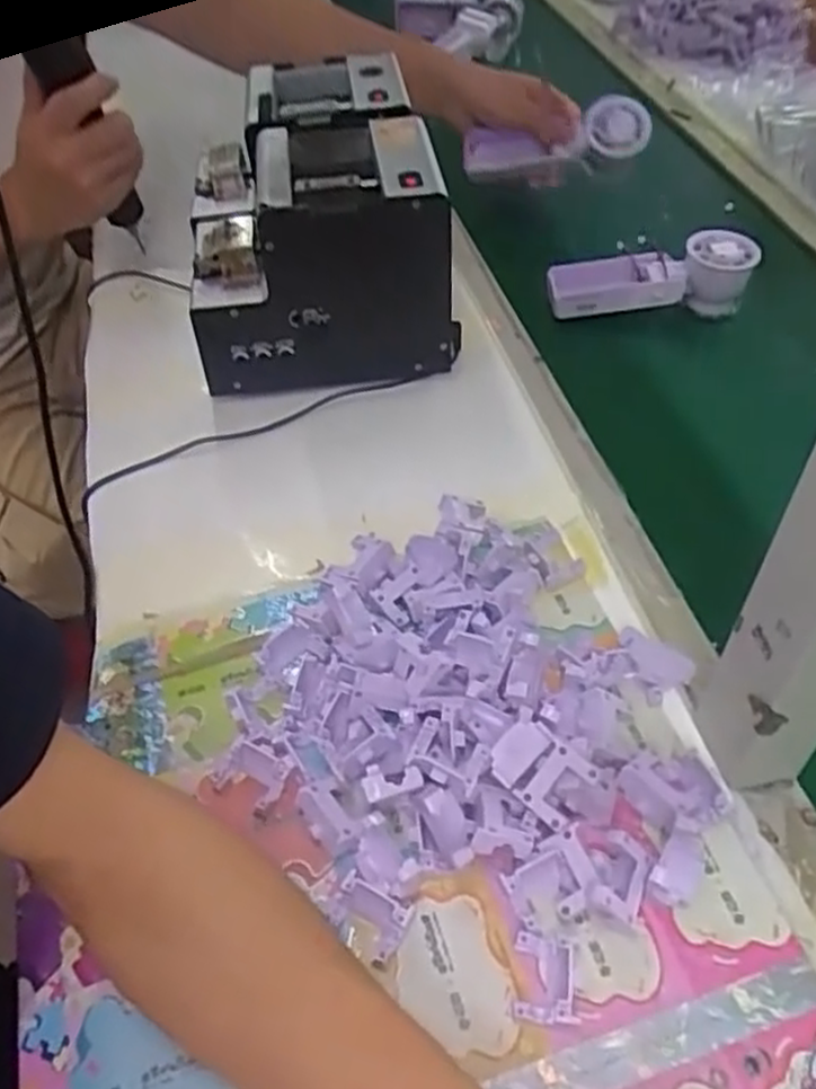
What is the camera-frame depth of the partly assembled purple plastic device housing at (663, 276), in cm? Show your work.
Edge pixels: (545, 275), (753, 271)
Physical span across the line of sight ≈ 18.7 cm
Span in pixels = √((753 − 545)² + (275 − 271)²) = 208 px
Focal length ≈ 880 px
Distance = focal length × physical span / span in pixels = 880 × 18.7 / 208 = 79.1 cm
